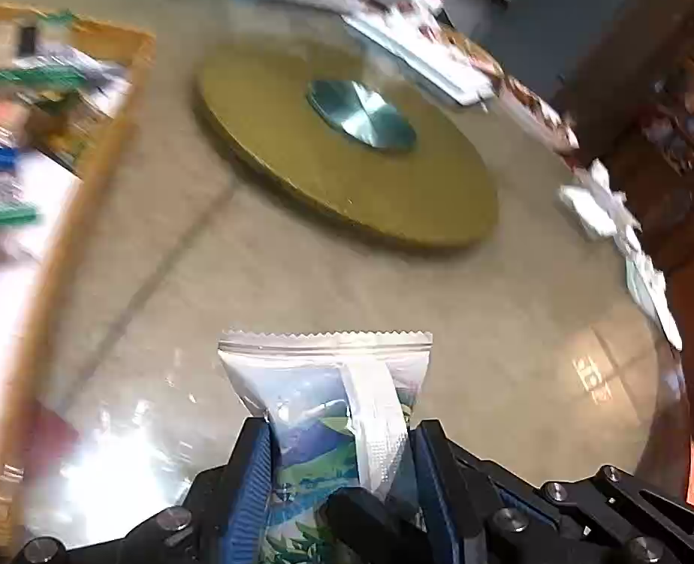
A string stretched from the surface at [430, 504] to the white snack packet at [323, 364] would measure 5.2 centimeters.
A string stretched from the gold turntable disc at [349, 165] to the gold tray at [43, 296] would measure 27.8 centimeters.
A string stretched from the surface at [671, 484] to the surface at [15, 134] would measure 59.9 centimeters.
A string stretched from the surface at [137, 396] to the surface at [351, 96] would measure 36.0 centimeters.
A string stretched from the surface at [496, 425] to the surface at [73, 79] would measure 33.5 centimeters.
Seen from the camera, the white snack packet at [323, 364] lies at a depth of 13.0 centimeters.
